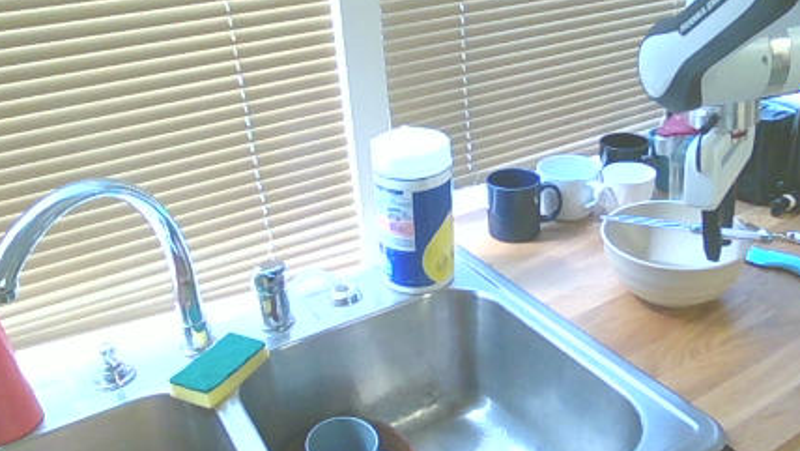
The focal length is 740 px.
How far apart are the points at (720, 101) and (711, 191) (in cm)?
11.8
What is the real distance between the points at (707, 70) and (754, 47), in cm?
6.8
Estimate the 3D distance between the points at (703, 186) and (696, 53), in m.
0.200
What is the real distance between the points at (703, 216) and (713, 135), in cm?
10.7
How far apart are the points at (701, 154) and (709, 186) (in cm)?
3.6
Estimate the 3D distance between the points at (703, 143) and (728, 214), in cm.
17.1
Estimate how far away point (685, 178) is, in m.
0.839
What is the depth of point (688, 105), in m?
0.748
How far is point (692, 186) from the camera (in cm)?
83.6
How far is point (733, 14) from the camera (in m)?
0.626
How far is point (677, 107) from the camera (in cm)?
74.9
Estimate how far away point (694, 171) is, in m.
0.831
